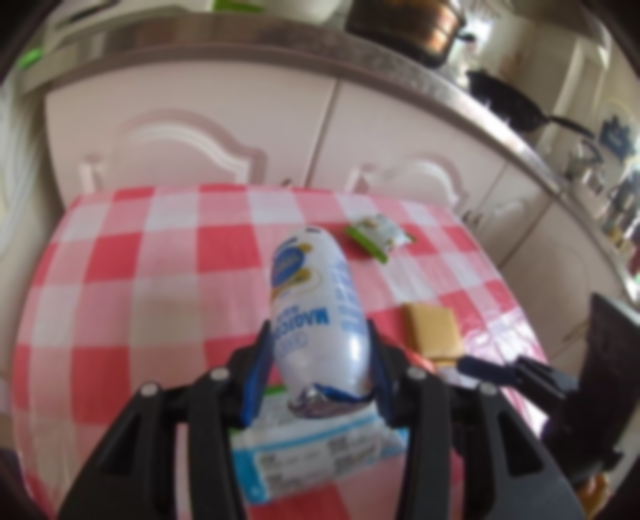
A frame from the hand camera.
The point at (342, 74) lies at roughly 22 centimetres from the camera.
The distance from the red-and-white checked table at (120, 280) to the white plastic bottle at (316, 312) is 17 centimetres.
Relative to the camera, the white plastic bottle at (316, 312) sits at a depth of 9 centimetres.
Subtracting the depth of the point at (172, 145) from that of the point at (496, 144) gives 10 centimetres.
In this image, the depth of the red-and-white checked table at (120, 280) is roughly 15 centimetres.
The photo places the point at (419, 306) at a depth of 21 centimetres.
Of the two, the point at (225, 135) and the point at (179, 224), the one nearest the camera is the point at (179, 224).
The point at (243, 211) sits 24 centimetres from the camera.
